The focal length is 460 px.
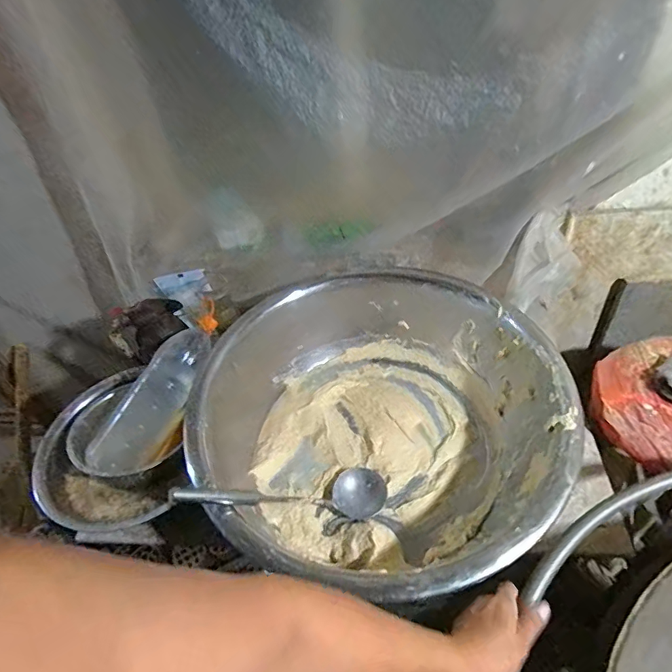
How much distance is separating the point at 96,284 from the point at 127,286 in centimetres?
13.4

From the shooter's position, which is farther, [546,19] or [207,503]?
[546,19]

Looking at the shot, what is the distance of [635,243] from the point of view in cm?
94.1

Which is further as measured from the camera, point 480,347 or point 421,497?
point 480,347

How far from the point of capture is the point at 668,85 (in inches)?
27.67

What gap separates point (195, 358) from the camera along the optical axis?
843mm

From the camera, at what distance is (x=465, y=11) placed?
0.662 m

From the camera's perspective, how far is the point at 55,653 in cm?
17.6

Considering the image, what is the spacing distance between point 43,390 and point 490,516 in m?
1.496

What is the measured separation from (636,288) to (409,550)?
733 mm

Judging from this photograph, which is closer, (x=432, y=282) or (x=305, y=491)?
(x=305, y=491)

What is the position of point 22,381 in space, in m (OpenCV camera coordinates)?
(-1.036, 0.151, 1.525)

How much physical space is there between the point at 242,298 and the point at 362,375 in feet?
1.158

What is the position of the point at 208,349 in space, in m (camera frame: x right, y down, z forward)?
(-0.237, 0.024, 0.855)

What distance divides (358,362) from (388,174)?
0.387m

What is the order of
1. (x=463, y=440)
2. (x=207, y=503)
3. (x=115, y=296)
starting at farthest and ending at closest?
(x=115, y=296) → (x=463, y=440) → (x=207, y=503)

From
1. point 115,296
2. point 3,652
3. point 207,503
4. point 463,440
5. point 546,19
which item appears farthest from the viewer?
point 115,296

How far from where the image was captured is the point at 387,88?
2.458 feet

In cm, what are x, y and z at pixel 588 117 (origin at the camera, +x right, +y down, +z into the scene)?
(41.0, -35.5, 75.2)

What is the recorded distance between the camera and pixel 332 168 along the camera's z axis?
34.75 inches

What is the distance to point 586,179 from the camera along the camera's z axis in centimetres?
82.0

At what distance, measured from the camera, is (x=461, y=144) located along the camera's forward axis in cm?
80.6

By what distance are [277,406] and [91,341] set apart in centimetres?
80.1
